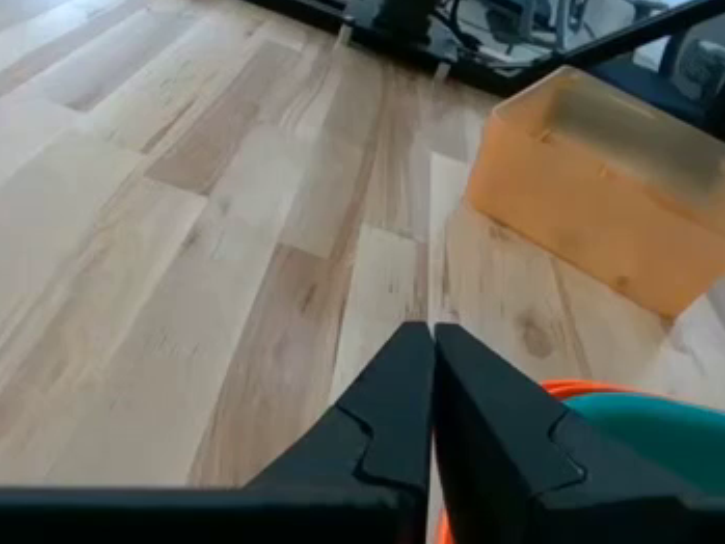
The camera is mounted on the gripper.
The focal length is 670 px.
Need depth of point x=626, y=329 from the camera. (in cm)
41.7 cm

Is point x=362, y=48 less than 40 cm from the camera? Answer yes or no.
No

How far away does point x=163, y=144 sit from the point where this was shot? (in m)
0.393 m

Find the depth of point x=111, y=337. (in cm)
27.2 cm

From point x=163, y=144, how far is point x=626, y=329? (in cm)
30.3 cm

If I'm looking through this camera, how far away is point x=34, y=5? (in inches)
19.4 in

